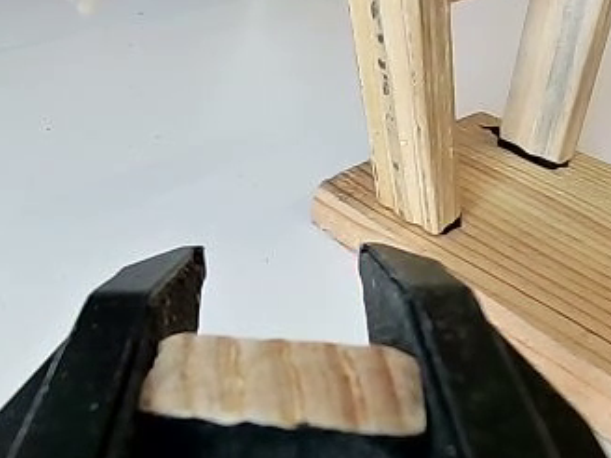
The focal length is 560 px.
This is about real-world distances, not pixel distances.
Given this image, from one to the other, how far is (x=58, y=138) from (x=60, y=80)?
8.0 centimetres

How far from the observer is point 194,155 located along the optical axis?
0.311 m

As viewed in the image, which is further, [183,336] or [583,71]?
[583,71]

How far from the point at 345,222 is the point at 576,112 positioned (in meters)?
0.116

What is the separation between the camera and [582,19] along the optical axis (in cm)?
24.5

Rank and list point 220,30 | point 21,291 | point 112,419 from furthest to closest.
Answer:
point 220,30, point 21,291, point 112,419

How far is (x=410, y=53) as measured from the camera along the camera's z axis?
19.4 cm

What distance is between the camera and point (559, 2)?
0.815 ft

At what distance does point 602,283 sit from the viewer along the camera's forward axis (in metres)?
0.217

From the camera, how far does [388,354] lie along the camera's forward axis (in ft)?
0.227

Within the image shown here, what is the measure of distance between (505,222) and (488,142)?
68mm

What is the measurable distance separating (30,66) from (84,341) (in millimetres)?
393

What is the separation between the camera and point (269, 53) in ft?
1.400

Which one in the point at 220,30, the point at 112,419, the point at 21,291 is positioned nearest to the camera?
the point at 112,419

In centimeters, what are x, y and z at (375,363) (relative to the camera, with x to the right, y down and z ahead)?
(0.8, 1.6, 6.8)

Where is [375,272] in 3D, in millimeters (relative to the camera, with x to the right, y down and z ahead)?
(11, 7, 91)

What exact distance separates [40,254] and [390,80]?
0.166 m

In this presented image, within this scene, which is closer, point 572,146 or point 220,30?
point 572,146

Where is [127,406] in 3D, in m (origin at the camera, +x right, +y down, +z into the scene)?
(-0.019, 0.019, 0.059)

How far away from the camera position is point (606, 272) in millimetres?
223

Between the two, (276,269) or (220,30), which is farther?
(220,30)

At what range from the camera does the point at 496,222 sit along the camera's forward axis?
0.797 ft

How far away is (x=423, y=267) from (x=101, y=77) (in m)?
0.357
